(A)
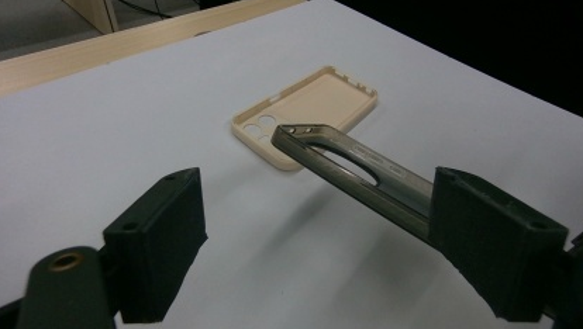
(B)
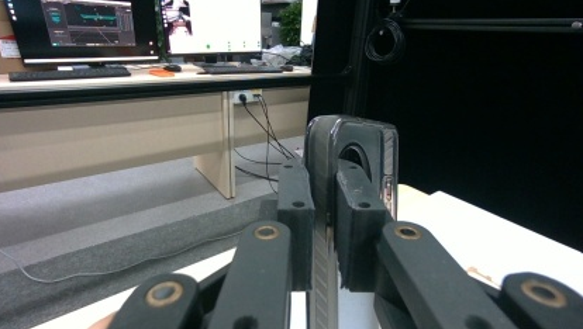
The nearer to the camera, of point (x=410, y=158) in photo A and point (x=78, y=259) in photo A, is point (x=78, y=259) in photo A.
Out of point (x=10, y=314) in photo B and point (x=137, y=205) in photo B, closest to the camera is point (x=10, y=314) in photo B.
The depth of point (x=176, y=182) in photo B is 2.08 m.
